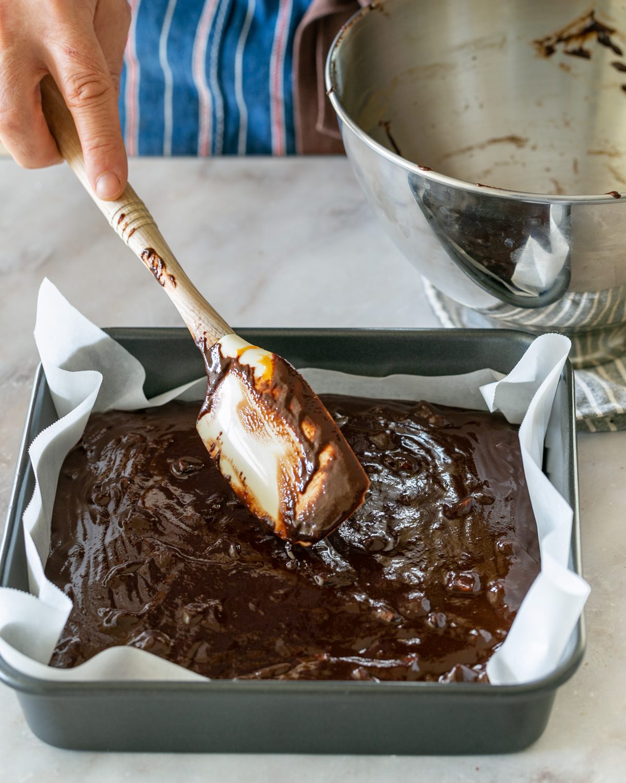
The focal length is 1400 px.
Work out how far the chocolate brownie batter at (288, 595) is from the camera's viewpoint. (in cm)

56.7 cm

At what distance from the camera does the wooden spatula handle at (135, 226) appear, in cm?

62.7 cm

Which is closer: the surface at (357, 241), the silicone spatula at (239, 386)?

the silicone spatula at (239, 386)

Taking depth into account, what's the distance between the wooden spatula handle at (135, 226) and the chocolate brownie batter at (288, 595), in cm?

18.1 cm

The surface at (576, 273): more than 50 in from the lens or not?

no

